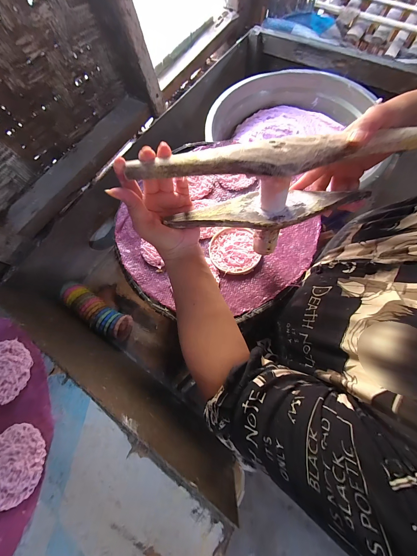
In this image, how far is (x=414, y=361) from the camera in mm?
162

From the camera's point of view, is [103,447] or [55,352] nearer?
[103,447]

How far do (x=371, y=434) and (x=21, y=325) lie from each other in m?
0.438

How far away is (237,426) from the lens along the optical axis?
231 millimetres

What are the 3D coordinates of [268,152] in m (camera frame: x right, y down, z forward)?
(0.060, -0.127, 0.216)

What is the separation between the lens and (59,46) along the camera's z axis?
0.430 m

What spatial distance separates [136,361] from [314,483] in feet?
1.502

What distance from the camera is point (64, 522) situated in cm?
27.5

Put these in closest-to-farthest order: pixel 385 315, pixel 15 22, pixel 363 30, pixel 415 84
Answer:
1. pixel 385 315
2. pixel 15 22
3. pixel 415 84
4. pixel 363 30

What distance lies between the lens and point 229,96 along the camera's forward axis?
543 millimetres

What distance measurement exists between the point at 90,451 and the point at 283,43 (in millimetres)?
973

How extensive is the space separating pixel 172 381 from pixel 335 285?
0.398m

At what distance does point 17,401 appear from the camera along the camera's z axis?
30.9 centimetres

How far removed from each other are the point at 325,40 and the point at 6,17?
0.872 meters

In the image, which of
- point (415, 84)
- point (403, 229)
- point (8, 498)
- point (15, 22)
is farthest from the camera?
point (415, 84)

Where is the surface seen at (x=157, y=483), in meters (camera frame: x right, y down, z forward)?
(-0.060, 0.237, 0.277)

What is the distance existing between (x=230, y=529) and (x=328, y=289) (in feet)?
0.944

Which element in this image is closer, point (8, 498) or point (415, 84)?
point (8, 498)

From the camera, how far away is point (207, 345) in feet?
0.853

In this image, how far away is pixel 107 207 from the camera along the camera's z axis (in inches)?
20.70

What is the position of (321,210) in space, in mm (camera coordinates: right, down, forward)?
(139, -86, 272)

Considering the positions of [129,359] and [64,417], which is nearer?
[64,417]

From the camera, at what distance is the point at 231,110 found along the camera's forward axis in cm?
57.5
